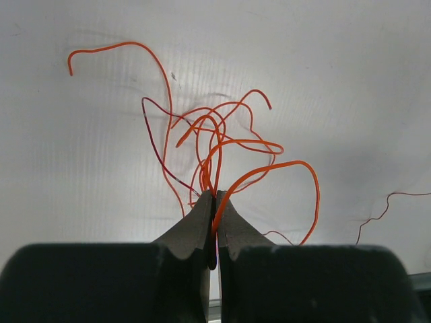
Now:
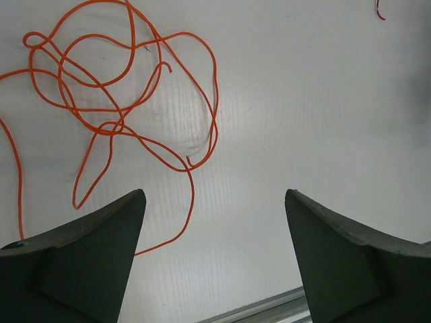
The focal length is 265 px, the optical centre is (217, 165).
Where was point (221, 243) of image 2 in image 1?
hidden
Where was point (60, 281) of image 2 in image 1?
on the gripper
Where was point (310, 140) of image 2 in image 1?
[299, 177]
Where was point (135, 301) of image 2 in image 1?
hidden
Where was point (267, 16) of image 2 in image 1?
[288, 66]
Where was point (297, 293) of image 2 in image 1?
hidden
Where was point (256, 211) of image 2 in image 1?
hidden
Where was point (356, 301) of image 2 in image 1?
on the gripper
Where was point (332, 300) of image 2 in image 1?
on the gripper
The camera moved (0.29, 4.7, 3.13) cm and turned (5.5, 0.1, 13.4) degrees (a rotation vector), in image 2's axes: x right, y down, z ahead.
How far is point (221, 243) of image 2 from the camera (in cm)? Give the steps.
In image 1: hidden, so can't triangulate
Depth by eye ≈ 26.7 cm
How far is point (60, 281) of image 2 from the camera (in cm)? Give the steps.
In image 1: it moves with the camera, so can't triangulate
Depth by eye ≈ 7.1 cm
